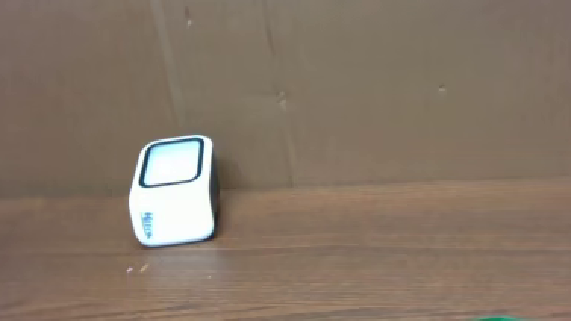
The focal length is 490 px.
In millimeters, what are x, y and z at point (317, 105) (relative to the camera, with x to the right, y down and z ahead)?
(40, -66, 606)

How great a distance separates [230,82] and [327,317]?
0.34 meters

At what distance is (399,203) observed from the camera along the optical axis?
0.56 metres

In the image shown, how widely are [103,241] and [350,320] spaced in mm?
336

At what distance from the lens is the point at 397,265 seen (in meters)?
0.44

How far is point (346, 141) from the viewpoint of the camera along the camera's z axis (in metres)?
0.61

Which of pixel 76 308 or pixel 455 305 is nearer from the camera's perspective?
pixel 455 305

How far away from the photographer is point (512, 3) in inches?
20.14

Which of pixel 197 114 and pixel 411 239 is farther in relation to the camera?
pixel 197 114

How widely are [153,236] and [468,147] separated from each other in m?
0.38

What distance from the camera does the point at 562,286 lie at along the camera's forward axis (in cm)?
37.8

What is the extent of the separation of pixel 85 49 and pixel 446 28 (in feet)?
1.48

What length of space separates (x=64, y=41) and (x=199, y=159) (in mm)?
259

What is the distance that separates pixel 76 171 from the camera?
0.74 meters

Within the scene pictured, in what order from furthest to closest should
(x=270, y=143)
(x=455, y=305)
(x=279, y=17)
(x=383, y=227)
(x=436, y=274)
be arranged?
(x=270, y=143) > (x=279, y=17) > (x=383, y=227) > (x=436, y=274) > (x=455, y=305)

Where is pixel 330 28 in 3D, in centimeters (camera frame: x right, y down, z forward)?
(5.2, -14.9, 56.9)

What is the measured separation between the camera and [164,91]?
0.65 metres

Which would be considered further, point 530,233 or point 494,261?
point 530,233

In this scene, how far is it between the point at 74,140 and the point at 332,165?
0.38m

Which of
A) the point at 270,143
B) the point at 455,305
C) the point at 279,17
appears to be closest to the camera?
the point at 455,305

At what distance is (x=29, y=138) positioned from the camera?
0.74 m

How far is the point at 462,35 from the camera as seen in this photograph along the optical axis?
0.54 meters

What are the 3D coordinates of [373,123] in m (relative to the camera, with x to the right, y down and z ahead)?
(0.107, -0.044, 0.597)
